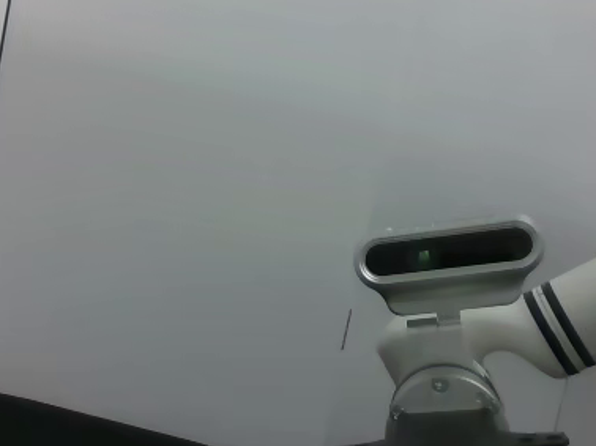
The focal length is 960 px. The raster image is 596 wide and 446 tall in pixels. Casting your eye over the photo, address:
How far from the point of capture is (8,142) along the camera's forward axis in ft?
3.004

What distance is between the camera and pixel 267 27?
36.44 inches

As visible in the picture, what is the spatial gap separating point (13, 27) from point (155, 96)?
5.92 inches

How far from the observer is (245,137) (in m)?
0.931

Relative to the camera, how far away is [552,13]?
4.018 ft

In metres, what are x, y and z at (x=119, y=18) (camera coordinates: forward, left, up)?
(0.916, 0.172, 0.197)

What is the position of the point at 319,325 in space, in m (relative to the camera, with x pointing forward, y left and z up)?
(0.948, -0.021, -0.101)

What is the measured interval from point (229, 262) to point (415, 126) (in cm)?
33.5

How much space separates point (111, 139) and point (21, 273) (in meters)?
0.159

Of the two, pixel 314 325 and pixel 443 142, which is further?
pixel 443 142

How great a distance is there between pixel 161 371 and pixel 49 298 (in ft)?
0.432

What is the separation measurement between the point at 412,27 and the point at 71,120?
1.119 ft

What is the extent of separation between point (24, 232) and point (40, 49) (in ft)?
0.584

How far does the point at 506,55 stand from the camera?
4.041 ft

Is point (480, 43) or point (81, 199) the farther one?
point (480, 43)

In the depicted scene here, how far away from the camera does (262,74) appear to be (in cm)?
92.8

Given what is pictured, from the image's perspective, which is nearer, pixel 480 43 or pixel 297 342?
pixel 297 342

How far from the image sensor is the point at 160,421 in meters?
0.946

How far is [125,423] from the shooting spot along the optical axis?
94.8 cm

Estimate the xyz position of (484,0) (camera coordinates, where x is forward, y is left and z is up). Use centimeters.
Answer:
(122.7, -23.1, 27.7)

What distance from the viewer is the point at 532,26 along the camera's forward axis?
122.6cm
